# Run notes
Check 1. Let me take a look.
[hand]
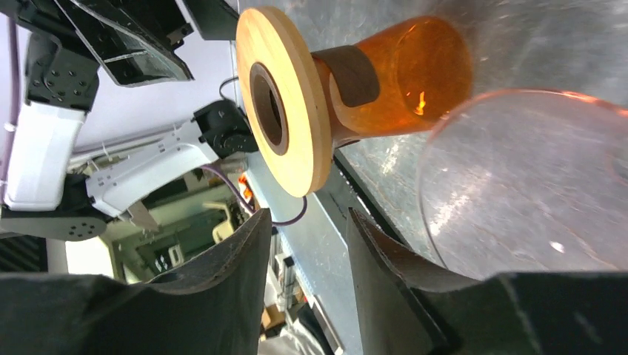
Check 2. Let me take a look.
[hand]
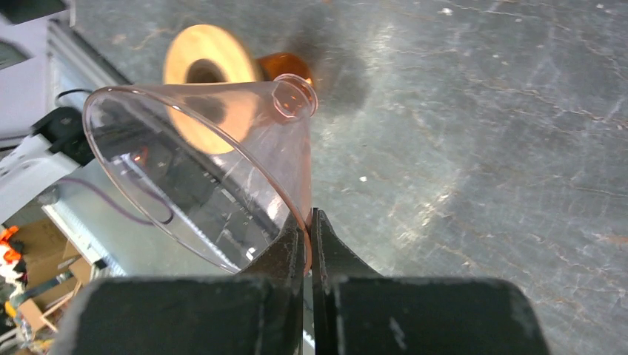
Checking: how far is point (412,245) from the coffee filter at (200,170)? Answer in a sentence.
The coffee filter at (200,170) lies at a distance from point (412,245) of about 31.3 cm.
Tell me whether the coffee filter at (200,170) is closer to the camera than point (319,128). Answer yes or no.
yes
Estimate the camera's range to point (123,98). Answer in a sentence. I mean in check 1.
Point (123,98) is at a depth of 72.2 cm.
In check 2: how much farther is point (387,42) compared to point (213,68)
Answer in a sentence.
Point (387,42) is more remote from the camera than point (213,68) by 5.3 cm.
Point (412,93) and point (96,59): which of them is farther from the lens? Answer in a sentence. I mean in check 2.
Measured from the camera, the farther of point (412,93) and point (96,59) is point (96,59).
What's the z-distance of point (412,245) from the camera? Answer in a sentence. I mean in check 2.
The camera sees point (412,245) at a depth of 40.5 cm.
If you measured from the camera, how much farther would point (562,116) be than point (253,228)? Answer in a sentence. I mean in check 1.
Point (562,116) is farther from the camera than point (253,228) by 6.6 cm.
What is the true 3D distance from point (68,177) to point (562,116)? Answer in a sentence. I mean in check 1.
Taking depth into account, point (68,177) and point (562,116) are 59.9 cm apart.
